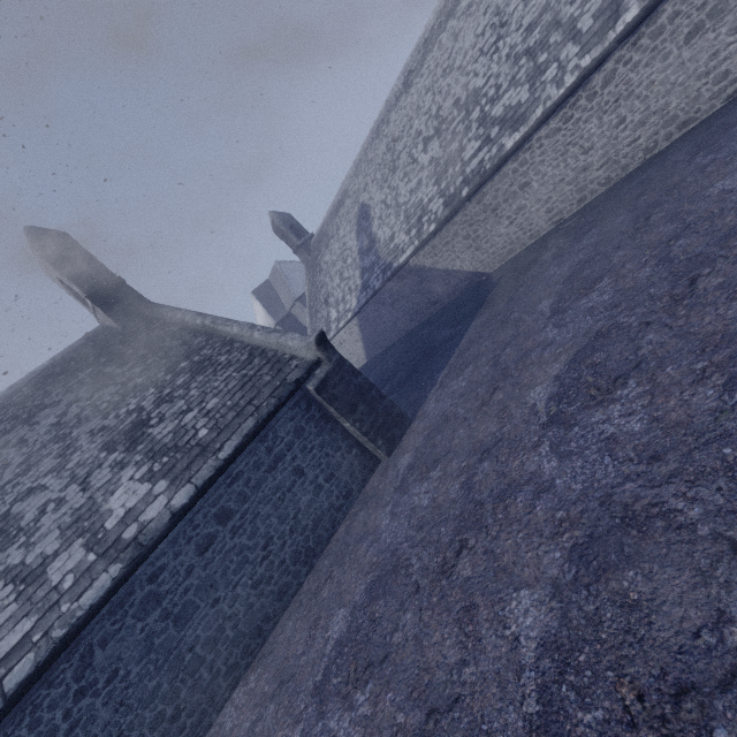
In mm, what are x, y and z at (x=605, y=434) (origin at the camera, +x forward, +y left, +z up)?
(4203, -2699, -755)

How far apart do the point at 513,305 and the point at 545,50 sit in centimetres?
753

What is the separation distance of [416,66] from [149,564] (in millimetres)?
21111

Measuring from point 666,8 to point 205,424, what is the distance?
13788mm

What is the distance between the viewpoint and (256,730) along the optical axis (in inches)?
206

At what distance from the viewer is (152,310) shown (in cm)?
1259

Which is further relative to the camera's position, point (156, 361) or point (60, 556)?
point (156, 361)

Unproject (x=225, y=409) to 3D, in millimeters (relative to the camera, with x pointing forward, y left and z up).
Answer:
(8484, 3301, -941)

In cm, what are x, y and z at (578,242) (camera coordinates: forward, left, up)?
(954, -544, 326)

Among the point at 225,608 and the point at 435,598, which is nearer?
the point at 435,598

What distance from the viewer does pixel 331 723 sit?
4250 millimetres

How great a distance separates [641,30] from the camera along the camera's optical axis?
8.55 meters

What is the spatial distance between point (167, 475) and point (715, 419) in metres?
8.51

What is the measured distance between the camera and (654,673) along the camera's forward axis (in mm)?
2416

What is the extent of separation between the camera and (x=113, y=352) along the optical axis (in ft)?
37.4

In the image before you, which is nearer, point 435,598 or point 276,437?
point 435,598

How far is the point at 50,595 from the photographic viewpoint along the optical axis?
6.21m

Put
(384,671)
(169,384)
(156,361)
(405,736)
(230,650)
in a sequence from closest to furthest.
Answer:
(405,736) → (384,671) → (230,650) → (169,384) → (156,361)

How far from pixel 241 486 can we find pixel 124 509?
2.16 metres

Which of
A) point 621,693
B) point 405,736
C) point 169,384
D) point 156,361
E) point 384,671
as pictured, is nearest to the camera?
point 621,693

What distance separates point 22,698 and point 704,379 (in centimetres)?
992

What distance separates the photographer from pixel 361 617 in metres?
5.24

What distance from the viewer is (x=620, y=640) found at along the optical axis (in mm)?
2688
